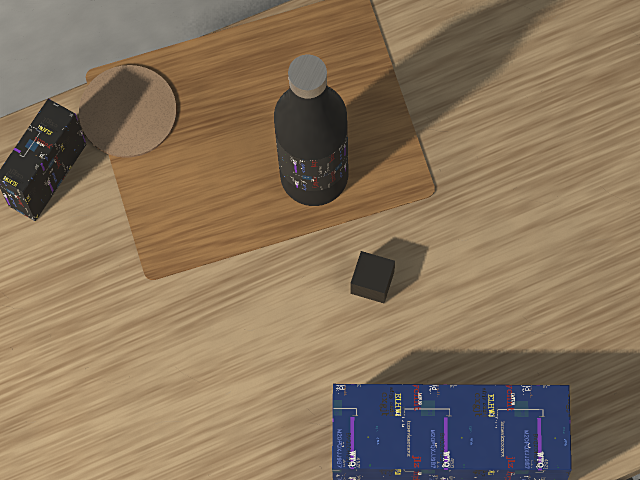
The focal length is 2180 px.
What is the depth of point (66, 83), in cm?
275.4
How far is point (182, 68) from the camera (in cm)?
194.0
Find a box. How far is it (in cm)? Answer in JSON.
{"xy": [41, 159], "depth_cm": 183.7}
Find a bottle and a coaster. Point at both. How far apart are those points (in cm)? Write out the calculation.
Bottle: pixel (311, 135), depth ≈ 175.1 cm
Coaster: pixel (127, 111), depth ≈ 192.4 cm
Difference in the image plane ≈ 16.6 cm
Depth difference = 192.4 − 175.1 = 17.3 cm
Distance = √(difference in the image plane² + depth difference²) = √(16.6² + 17.3²) = 24.0 cm
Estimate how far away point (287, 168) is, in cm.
183.0
